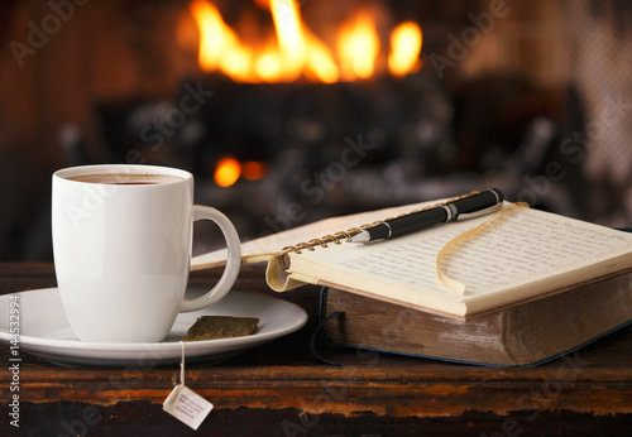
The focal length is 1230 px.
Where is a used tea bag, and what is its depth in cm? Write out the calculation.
Position in the image: (220, 327)
Endpoints: (187, 331), (258, 322)
Size in the image = √((258 - 187)² + (331 - 322)²) = 72 px
Real size ≈ 4.3 cm
Depth = focal length × real size / size in the image = 1230 × 4.3 / 72 = 73.5 cm
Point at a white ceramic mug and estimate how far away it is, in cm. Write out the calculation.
Position in the image: (130, 250)
Endpoints: (118, 164), (143, 341)
Size in the image = √((143 - 118)² + (341 - 164)²) = 179 px
Real size ≈ 10.3 cm
Depth = focal length × real size / size in the image = 1230 × 10.3 / 179 = 70.8 cm
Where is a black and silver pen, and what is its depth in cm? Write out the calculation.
Position in the image: (434, 216)
Endpoints: (348, 240), (502, 197)
Size in the image = √((502 - 348)² + (240 - 197)²) = 160 px
Real size ≈ 10.6 cm
Depth = focal length × real size / size in the image = 1230 × 10.6 / 160 = 81.5 cm
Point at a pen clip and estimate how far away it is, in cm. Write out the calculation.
Position in the image: (479, 212)
Endpoints: (456, 219), (502, 205)
Size in the image = √((502 - 456)² + (219 - 205)²) = 48 px
Real size ≈ 3.2 cm
Depth = focal length × real size / size in the image = 1230 × 3.2 / 48 = 82.0 cm
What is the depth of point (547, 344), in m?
0.732
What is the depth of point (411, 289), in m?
0.692
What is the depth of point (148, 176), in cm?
74.9
